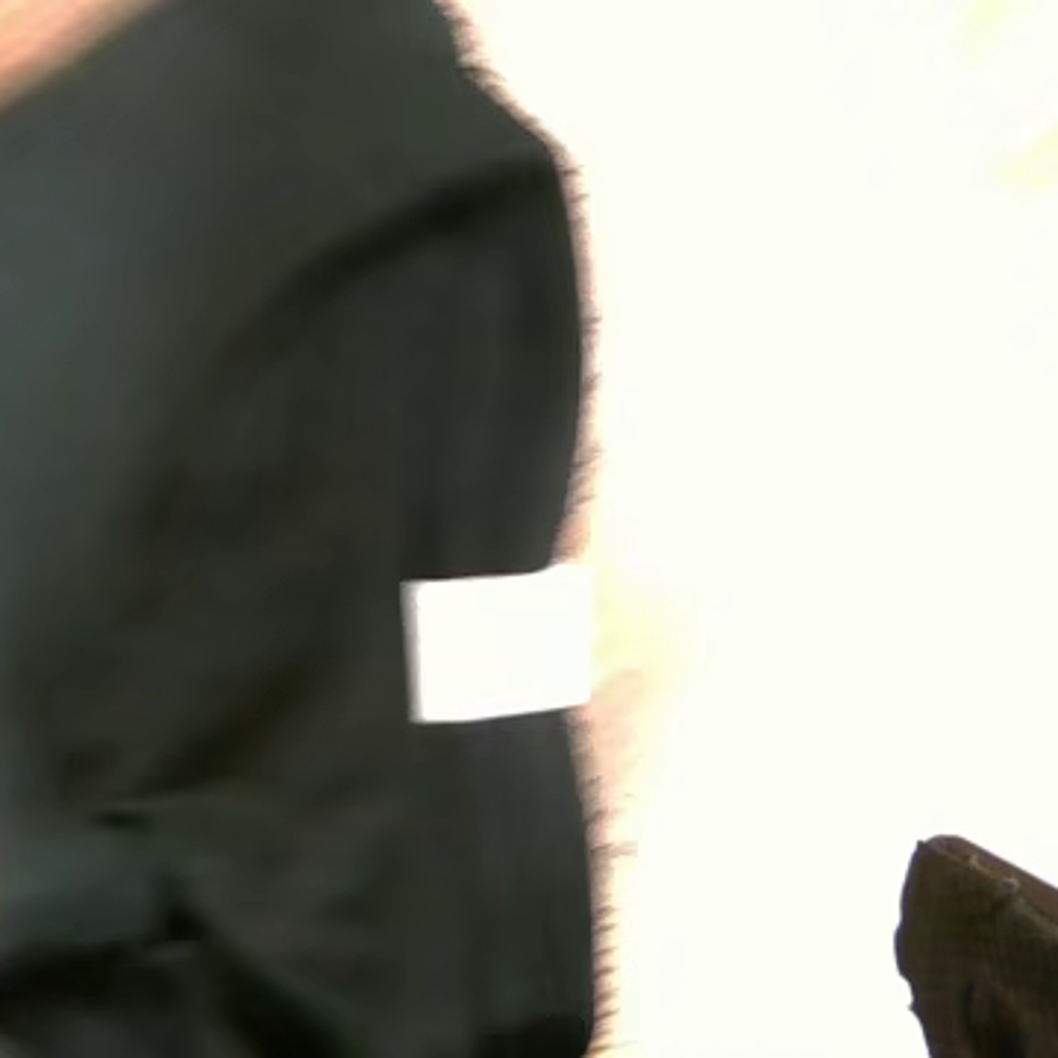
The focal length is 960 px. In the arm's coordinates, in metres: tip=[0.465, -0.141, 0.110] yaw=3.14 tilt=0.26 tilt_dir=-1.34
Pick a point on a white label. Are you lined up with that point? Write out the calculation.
White label: pixel (495, 648)
Where the gripper would land: (481, 584)
Gap right in the image ≈ 0.003 m
Gap up in the image ≈ -0.014 m
Image right, in the arm's axes = (cos(yaw), sin(yaw)) = (cos(3.14), sin(3.14)) = (-1.000, 0.002)
Image up, in the arm's axes = (-sin(yaw), cos(yaw)) = (-0.002, -1.000)
Move = gap right × image right + gap up × image up = 0.003 × (-1.000, 0.002) + (-0.014) × (-0.002, -1.000) = (-0.003, 0.014) m
New position = tip + move = (0.465, -0.141) + (-0.003, 0.014) = (0.462, -0.127) m
Distance to move = √((-0.003)² + 0.014²) = 0.014 m
Lined up (within 0.02 m)? 0.014 < 0.02, so yes
